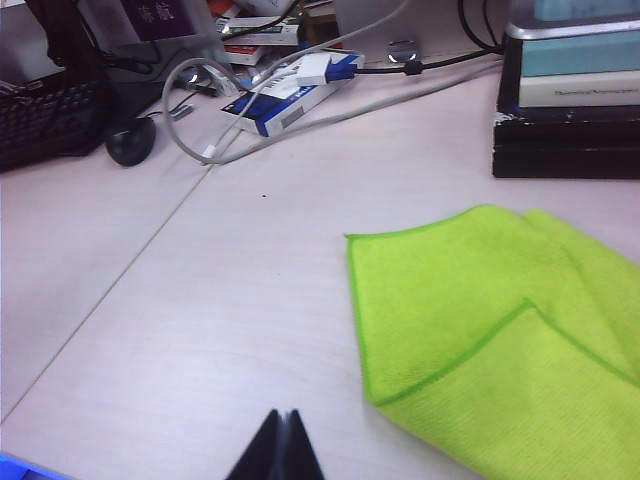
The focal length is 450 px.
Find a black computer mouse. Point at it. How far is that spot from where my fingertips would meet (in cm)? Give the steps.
Where the fingertips would meet: pixel (283, 415), depth ≈ 9.6 cm
Black computer mouse: pixel (130, 140), depth ≈ 59.8 cm
Forward = object depth - fingertip depth = 59.8 - 9.6 = 50.2 cm
Right of the fingertips ≈ -24.7 cm
Down from the fingertips ≈ -16.6 cm
Straight-line distance = √(forward² + right² + down²) = √(50.2² + (-24.7)² + (-16.6)²) = 58.4 cm
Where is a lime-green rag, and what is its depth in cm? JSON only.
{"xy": [478, 290], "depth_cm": 31.9}
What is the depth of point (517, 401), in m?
0.240
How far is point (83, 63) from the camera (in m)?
0.737
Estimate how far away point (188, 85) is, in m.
0.765
